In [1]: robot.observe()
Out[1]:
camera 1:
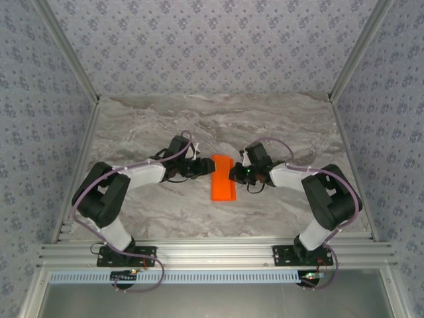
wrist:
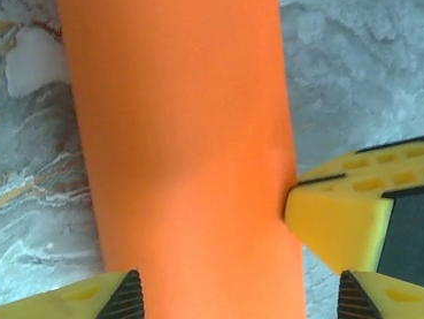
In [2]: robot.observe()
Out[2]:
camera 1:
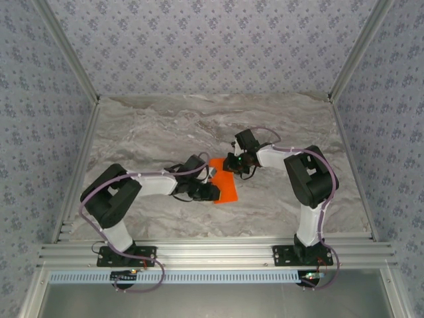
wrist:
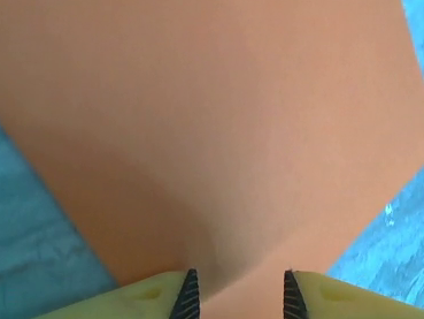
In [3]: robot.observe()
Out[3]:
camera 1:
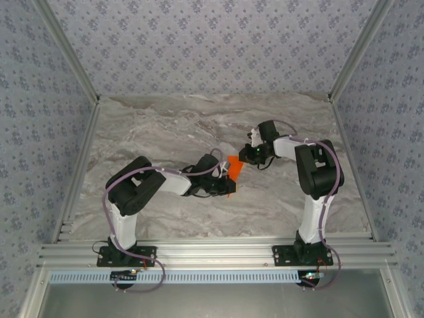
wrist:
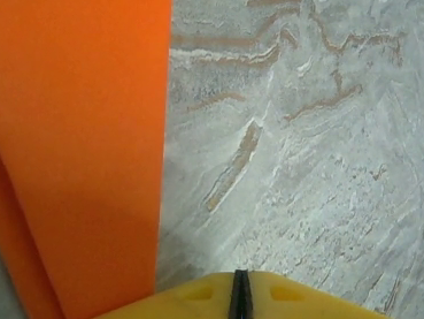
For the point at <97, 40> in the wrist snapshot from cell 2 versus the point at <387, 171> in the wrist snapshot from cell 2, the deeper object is the point at <387, 171> in the wrist snapshot from cell 2.
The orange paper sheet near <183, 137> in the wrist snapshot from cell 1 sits 12.8 centimeters from the camera.
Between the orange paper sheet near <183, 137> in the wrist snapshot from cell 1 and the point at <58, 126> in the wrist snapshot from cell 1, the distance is 3.6 centimeters.
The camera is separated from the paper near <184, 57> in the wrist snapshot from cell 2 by 8.1 centimeters.
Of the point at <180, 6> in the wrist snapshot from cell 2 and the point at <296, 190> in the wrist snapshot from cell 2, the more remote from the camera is the point at <296, 190> in the wrist snapshot from cell 2.
